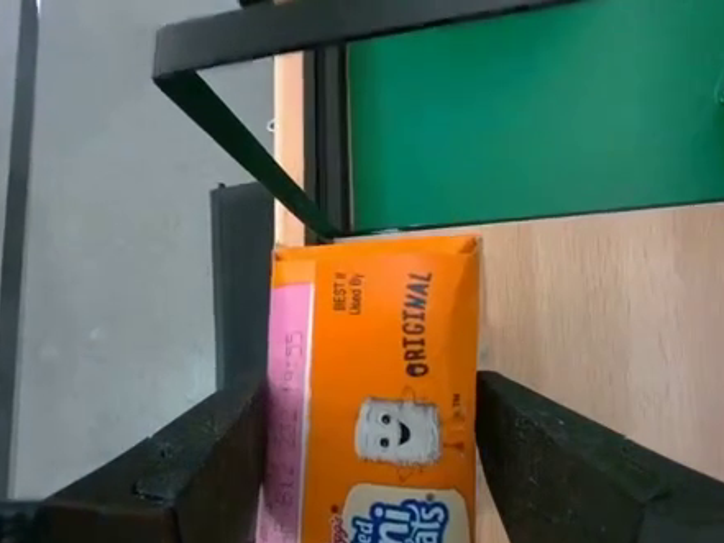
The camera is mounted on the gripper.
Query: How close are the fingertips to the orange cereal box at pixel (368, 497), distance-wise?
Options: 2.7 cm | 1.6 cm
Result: 2.7 cm
